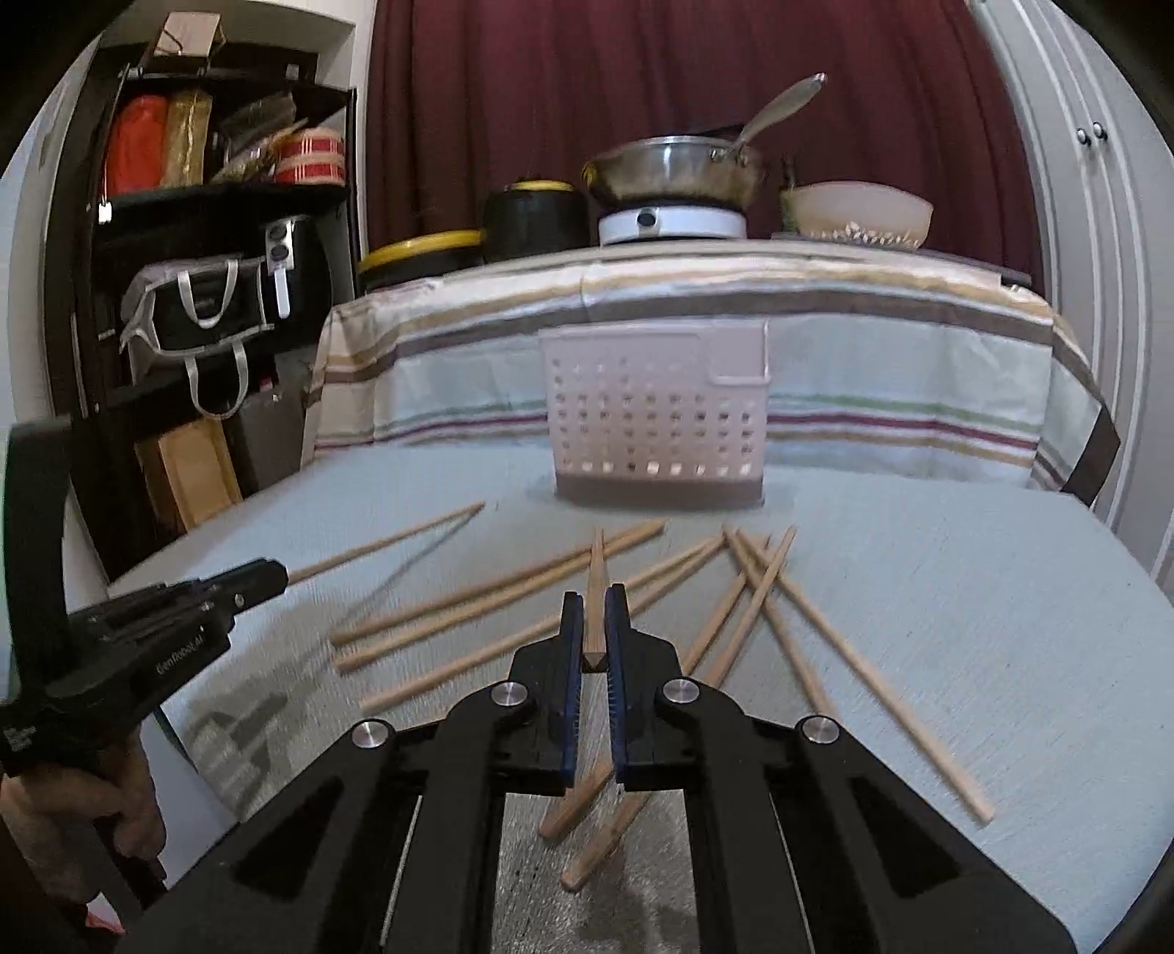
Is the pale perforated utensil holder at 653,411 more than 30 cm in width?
Nope

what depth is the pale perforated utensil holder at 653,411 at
Somewhere near 34.1 cm.

